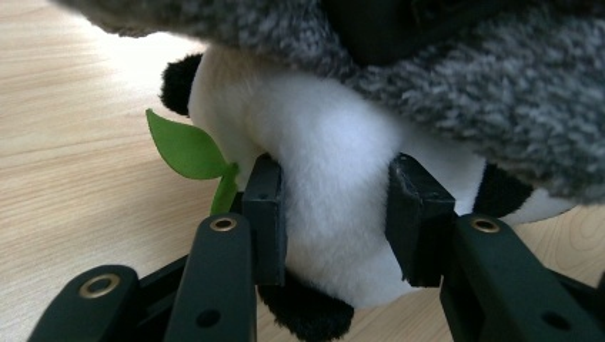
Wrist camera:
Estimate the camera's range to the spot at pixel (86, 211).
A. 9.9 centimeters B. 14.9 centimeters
B
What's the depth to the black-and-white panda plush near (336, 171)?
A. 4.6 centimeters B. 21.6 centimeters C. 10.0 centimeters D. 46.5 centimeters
C
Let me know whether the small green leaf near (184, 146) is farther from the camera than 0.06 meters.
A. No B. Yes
B
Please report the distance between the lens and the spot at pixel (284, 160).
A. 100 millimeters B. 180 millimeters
A
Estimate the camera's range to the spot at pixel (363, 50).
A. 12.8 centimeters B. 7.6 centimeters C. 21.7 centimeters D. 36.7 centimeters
B
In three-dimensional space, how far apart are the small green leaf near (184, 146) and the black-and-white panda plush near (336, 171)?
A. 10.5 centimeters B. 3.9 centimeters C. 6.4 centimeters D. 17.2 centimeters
C
